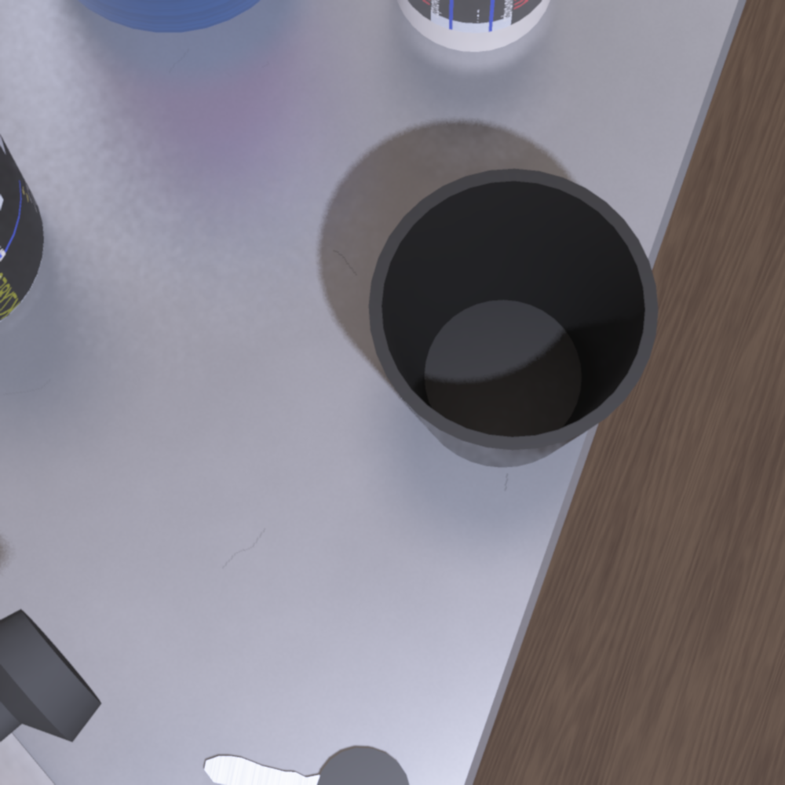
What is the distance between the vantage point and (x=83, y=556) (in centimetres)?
65.3

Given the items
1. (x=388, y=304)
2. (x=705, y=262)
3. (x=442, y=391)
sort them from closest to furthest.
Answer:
1. (x=388, y=304)
2. (x=442, y=391)
3. (x=705, y=262)

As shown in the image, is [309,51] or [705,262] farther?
[705,262]

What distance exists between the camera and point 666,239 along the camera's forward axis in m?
1.391

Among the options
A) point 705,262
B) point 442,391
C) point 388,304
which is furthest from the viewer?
point 705,262

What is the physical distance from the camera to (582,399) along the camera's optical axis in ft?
2.127

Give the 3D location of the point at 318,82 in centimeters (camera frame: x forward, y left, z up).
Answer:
(67.8, 2.0, 8.3)

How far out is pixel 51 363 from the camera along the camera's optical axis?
2.177ft

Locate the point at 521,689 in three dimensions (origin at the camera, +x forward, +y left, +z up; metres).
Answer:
(1.341, -0.068, -0.157)

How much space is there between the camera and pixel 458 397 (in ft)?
2.153

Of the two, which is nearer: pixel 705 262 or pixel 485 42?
pixel 485 42

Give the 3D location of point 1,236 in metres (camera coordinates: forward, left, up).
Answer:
(0.615, 0.095, 0.038)

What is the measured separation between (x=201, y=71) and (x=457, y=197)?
0.384ft

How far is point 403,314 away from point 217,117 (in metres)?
0.096

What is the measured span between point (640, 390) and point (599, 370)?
0.746 meters

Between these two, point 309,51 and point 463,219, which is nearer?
point 463,219

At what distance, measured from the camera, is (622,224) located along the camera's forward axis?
1.928 ft

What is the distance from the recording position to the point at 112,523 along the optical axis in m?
0.655

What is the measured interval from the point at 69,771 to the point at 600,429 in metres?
0.757

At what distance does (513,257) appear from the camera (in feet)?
2.079

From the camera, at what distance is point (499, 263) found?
2.091ft

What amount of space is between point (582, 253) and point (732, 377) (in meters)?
0.774

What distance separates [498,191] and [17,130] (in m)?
0.151
